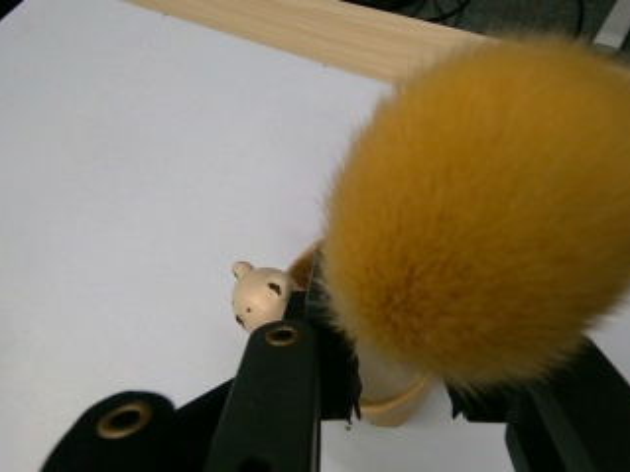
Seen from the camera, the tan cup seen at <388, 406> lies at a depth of 17.5 cm.
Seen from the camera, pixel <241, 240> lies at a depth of 29.5 cm.
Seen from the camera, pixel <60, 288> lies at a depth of 32.2 cm.
